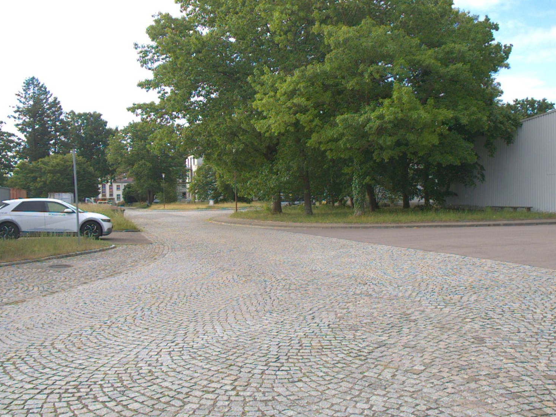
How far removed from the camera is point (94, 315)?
8076 millimetres

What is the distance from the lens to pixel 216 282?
10876 millimetres

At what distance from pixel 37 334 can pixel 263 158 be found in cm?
3637

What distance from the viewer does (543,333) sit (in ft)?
21.5

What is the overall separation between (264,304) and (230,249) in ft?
33.4

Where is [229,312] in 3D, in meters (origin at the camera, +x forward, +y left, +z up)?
(8.02, 0.64, -1.31)

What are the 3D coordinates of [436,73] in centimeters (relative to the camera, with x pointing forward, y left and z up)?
(2786, -729, 590)

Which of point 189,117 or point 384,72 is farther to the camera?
point 189,117

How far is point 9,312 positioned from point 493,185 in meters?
33.4

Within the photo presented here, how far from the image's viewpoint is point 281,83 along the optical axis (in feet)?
98.3

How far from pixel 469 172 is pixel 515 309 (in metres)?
29.5

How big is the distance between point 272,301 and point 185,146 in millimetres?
32955

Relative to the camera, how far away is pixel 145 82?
39.2m

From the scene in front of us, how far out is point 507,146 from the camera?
36.0 metres

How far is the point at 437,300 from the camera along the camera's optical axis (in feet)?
27.7

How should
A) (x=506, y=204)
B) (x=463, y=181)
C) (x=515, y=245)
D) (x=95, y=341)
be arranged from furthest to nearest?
(x=463, y=181), (x=506, y=204), (x=515, y=245), (x=95, y=341)

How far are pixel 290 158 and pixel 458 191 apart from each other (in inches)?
504

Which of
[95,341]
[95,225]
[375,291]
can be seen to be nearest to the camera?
[95,341]

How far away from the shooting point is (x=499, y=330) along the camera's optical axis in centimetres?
671

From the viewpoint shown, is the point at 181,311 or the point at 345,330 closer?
the point at 345,330

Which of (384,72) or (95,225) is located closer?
(95,225)

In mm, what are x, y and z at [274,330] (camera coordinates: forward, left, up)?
(6693, 37, -1280)

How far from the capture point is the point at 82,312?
8.50m
